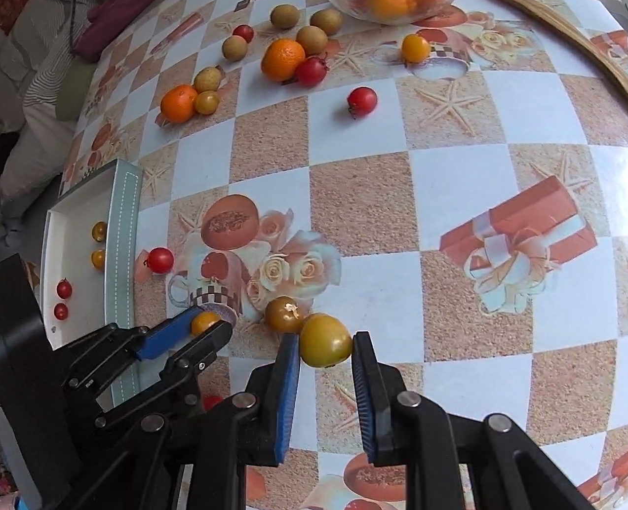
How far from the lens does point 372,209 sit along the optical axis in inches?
7.08

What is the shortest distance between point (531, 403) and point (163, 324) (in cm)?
23.9

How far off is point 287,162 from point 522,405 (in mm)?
219

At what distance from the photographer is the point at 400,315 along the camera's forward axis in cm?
16.4

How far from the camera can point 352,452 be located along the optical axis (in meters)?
0.160

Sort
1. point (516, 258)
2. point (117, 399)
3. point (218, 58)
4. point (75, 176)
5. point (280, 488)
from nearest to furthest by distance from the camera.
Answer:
point (516, 258) < point (280, 488) < point (117, 399) < point (218, 58) < point (75, 176)

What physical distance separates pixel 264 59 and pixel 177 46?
0.213m

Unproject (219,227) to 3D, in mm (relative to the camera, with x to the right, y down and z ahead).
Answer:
(-70, -20, 219)

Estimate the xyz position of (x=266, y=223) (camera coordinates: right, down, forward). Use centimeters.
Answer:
(-3.2, -2.2, 20.4)

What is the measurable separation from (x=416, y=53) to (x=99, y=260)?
33.0 cm

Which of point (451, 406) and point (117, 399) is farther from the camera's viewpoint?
point (117, 399)

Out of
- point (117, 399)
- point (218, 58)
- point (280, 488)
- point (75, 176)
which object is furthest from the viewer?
point (75, 176)

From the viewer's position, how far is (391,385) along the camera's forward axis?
8.1cm

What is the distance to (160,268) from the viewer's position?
0.222 m

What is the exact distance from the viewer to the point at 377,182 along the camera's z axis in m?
0.181

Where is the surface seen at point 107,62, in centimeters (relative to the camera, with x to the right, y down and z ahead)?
(-39.7, -37.1, 39.1)

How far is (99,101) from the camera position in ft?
1.196

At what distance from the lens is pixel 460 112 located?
166mm

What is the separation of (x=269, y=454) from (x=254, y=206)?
174 mm

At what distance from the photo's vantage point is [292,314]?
17.1 cm

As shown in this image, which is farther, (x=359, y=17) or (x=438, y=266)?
(x=359, y=17)

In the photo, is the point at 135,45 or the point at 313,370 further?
the point at 135,45

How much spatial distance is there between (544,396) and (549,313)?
50 millimetres
